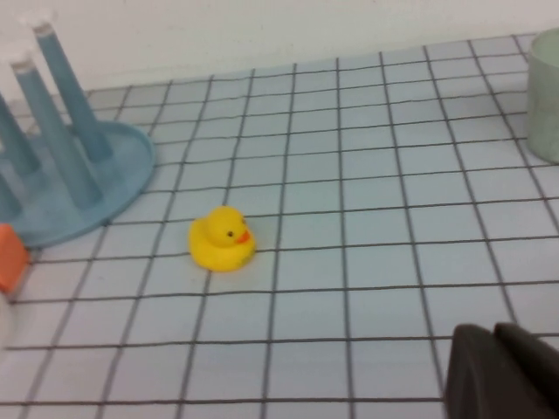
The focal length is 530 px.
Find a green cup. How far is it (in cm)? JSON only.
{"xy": [544, 51], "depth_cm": 38.1}
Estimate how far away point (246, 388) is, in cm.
28.5
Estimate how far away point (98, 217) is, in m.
0.400
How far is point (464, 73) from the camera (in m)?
0.500
